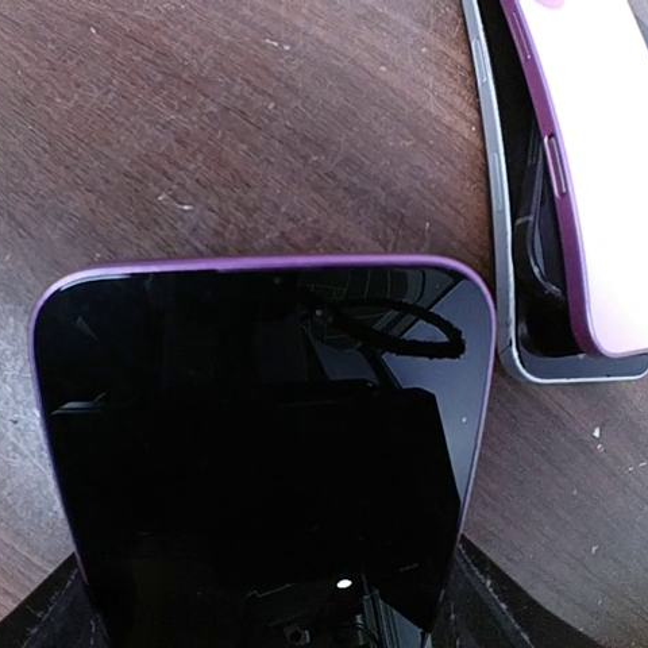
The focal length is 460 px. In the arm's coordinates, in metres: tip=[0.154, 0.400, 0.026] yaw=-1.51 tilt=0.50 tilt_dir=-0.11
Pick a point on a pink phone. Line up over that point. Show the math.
Pink phone: at (610, 145)
Spot straight below the gripper: (276, 566)
Offset right in the picture: about 0.096 m
Offset up in the picture: about 0.102 m
Picture right, in the arm's axes = (cos(yaw), sin(yaw)) = (cos(-1.51), sin(-1.51)) = (0.061, -0.998)
Picture up, in the arm's axes = (-sin(yaw), cos(yaw)) = (0.998, 0.061)
Move = offset right * picture right + offset up * picture up = 0.096 * (0.061, -0.998) + 0.102 * (0.998, 0.061) = (0.108, -0.090) m
New position = tip + move = (0.154, 0.400) + (0.108, -0.090) = (0.262, 0.310) m
Length of the move = sqrt(0.108^2 + (-0.090)^2) = 0.141 m
Lined up before moving (within 0.02 m)? 0.141 >= 0.02, so no
